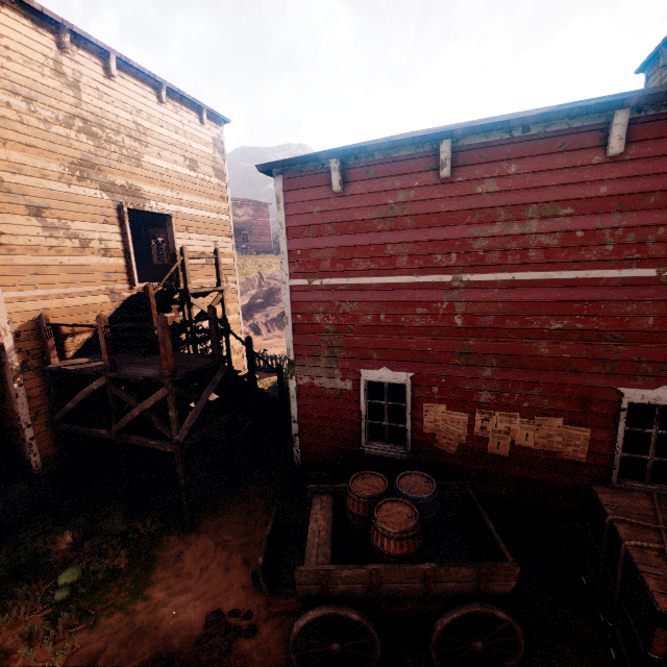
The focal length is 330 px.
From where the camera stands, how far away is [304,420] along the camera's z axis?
277 inches

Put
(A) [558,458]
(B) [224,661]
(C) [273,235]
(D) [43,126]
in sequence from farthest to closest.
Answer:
(C) [273,235] → (D) [43,126] → (A) [558,458] → (B) [224,661]

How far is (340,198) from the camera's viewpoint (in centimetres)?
587

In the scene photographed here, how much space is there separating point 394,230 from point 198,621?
695 centimetres

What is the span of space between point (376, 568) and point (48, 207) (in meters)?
9.85

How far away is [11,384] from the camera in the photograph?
720cm

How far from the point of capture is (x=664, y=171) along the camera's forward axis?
428 cm

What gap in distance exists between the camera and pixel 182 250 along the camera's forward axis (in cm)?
895

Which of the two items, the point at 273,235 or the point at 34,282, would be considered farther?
the point at 273,235

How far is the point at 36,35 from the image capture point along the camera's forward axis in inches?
292

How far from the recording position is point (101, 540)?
667cm

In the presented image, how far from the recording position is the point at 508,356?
212 inches

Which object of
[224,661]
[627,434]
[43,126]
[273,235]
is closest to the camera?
[224,661]

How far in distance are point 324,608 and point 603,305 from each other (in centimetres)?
556

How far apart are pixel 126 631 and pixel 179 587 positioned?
845mm

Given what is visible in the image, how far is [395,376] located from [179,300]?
6295mm

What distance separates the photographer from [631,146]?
436cm

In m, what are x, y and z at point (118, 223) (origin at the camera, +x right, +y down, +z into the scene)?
(-5.97, -3.05, 9.25)

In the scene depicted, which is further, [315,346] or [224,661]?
[315,346]

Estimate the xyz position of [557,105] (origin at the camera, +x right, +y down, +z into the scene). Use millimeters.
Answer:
(3768, -3838, 5621)

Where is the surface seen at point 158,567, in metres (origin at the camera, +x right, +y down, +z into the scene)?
(-3.21, 4.30, 6.13)

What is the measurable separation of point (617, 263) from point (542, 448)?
301 cm

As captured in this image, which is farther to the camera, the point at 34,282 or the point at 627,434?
the point at 34,282
